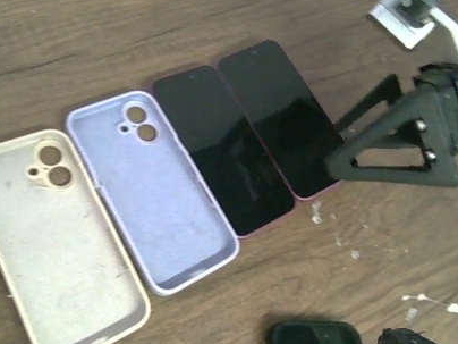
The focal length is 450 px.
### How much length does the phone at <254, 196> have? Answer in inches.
5.7 inches

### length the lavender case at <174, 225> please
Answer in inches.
6.0 inches

